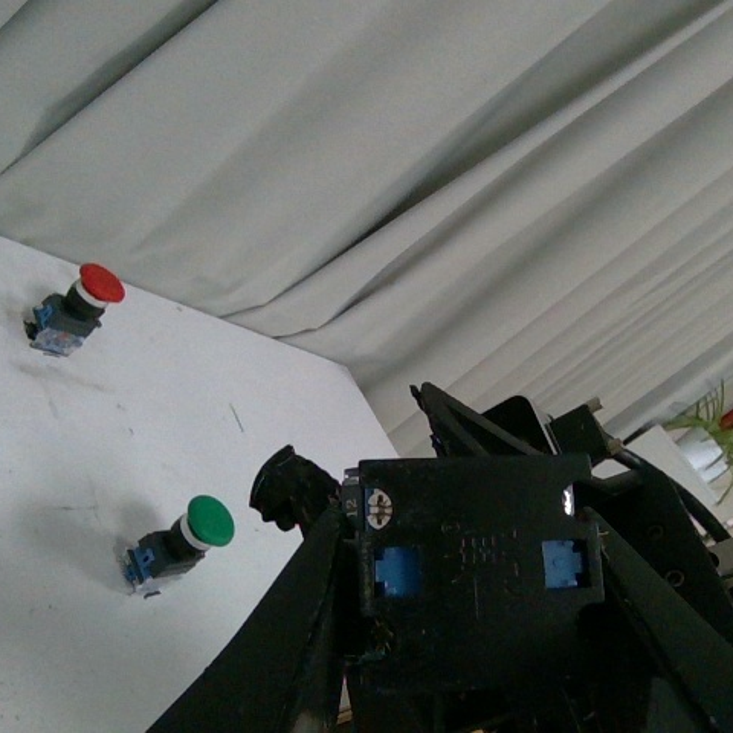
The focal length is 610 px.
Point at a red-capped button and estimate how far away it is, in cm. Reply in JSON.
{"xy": [100, 281], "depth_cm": 47.4}
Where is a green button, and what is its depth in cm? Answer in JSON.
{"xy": [208, 518], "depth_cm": 40.8}
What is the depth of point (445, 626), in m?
0.077
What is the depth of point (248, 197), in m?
0.614
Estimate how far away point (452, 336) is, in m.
1.082
